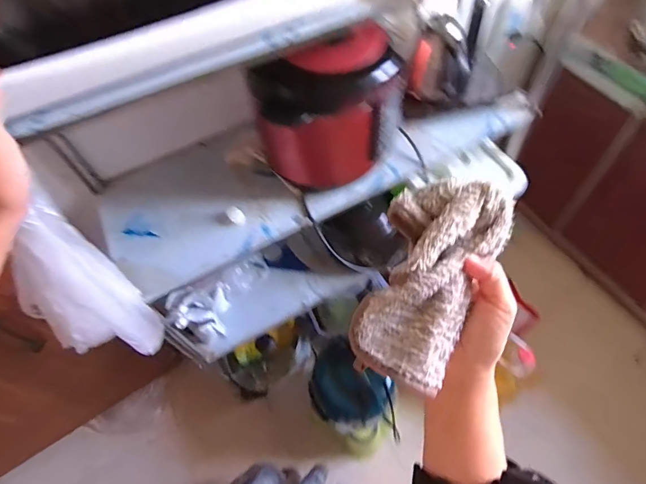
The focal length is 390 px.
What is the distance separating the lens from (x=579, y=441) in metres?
1.590

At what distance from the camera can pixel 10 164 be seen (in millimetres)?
255

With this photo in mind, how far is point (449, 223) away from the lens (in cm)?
27.4

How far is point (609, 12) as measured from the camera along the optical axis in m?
1.257

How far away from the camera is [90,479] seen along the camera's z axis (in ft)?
4.303

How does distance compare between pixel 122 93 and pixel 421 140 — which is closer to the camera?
pixel 122 93

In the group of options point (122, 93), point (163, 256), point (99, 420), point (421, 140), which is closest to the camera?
point (122, 93)

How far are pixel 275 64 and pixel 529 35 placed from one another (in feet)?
2.964

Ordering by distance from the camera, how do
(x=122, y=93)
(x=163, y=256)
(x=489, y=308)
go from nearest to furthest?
1. (x=489, y=308)
2. (x=122, y=93)
3. (x=163, y=256)

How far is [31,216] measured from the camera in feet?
1.491

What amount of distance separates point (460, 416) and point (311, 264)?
2.932ft

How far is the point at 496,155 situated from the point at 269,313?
0.773 m

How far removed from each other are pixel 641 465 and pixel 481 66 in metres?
1.550

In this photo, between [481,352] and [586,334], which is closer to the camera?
[481,352]

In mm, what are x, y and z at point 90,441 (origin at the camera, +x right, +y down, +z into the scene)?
(-796, 687, 1361)

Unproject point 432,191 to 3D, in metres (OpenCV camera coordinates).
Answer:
(0.085, -0.039, 0.297)

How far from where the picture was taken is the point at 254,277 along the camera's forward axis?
113.5 cm

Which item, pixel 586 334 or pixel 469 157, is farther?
pixel 586 334

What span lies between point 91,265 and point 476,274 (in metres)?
0.508

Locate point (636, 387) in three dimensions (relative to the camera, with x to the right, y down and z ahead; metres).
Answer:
(1.255, 0.582, 1.500)

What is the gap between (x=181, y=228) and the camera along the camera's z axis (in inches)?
32.05

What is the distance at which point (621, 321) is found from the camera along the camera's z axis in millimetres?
1601

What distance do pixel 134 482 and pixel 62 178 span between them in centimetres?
109.9
